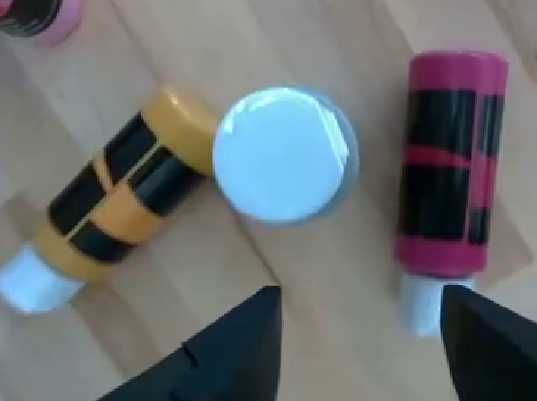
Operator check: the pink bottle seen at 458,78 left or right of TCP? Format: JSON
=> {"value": "right"}
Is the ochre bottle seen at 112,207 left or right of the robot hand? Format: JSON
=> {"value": "left"}
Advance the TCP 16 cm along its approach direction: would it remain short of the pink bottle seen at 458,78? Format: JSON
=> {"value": false}
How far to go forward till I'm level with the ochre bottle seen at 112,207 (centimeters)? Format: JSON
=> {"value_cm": 6.1}
